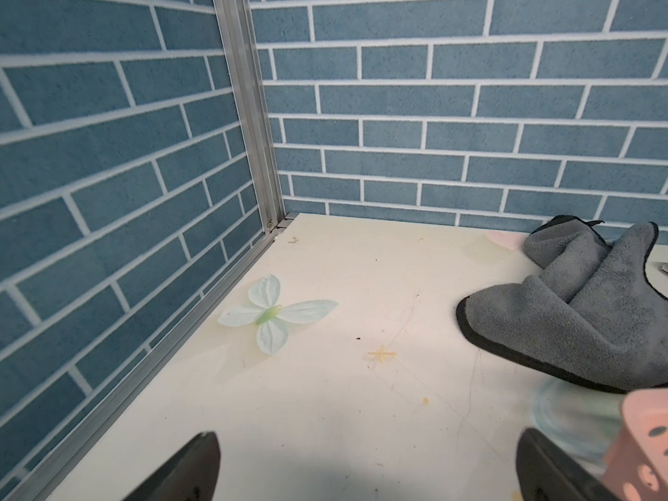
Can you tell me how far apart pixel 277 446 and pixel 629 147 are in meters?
0.493

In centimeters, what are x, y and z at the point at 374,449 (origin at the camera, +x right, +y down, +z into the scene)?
(2.9, 12.6, 20.2)

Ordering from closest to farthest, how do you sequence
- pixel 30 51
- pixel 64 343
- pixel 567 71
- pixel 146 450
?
1. pixel 146 450
2. pixel 30 51
3. pixel 64 343
4. pixel 567 71

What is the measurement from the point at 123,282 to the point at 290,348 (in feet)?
0.623

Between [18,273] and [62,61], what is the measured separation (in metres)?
0.160

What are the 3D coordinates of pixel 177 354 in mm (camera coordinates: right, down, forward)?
(-136, 87, 288)

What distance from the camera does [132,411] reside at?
24.8 cm

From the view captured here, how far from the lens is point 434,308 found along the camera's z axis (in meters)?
0.303

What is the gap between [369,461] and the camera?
197 mm

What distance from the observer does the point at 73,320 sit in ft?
0.972

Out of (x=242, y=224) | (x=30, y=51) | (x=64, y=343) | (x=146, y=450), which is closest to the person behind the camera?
(x=146, y=450)

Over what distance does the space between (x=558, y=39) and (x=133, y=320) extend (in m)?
0.547

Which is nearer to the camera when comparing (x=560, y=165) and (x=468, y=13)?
(x=468, y=13)

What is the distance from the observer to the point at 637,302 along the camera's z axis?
0.805 feet

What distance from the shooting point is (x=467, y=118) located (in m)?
0.401

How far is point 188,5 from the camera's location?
37.0cm

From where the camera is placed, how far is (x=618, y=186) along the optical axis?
372mm

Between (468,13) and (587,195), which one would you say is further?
(587,195)

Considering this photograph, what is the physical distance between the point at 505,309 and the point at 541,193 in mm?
234

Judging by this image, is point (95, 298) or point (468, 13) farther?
point (468, 13)

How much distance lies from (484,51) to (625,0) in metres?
0.137

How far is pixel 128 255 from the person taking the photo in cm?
34.3

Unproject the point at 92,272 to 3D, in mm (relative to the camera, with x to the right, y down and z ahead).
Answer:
(-220, 20, 311)
